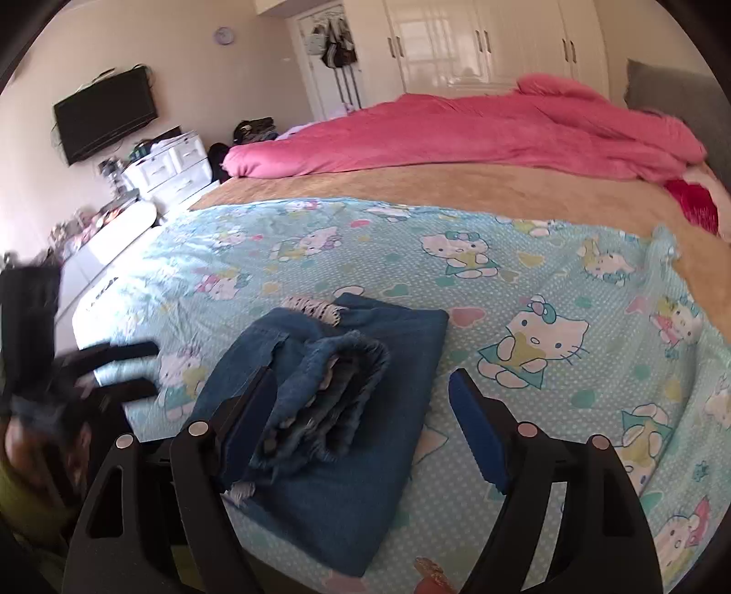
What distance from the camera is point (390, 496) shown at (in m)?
0.15

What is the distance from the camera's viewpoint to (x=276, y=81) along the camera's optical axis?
7.510ft

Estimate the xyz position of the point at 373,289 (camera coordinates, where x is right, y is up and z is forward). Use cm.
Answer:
(1.3, 1.4, 33.1)

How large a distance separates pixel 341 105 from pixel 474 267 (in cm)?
351.9

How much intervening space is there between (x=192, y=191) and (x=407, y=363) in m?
1.93

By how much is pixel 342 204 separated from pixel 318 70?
335.5cm

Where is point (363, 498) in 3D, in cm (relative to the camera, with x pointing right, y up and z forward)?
(0.0, -12.8, 14.9)

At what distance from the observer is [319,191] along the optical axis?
65.2 cm

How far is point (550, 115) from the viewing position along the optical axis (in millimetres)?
637

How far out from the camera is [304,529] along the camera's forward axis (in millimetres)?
138

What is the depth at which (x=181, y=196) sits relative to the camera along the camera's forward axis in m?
1.46

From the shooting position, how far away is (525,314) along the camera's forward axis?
0.810 feet

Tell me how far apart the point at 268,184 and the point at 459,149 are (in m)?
0.60

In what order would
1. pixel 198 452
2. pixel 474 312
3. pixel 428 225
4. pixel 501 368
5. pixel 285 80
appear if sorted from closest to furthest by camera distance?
1. pixel 198 452
2. pixel 501 368
3. pixel 474 312
4. pixel 428 225
5. pixel 285 80

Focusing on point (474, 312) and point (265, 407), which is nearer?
point (265, 407)

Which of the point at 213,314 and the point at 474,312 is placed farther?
the point at 213,314

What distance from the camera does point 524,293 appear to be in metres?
0.28

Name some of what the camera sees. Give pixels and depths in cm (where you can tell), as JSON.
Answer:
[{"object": "tan blanket", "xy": [411, 188], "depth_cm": 55.2}, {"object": "cartoon-print sheet", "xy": [548, 274], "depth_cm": 29.0}, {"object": "folded blue jeans", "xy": [366, 475], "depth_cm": 16.0}, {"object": "pink duvet", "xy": [457, 133], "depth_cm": 62.7}, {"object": "wall TV", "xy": [105, 114]}]
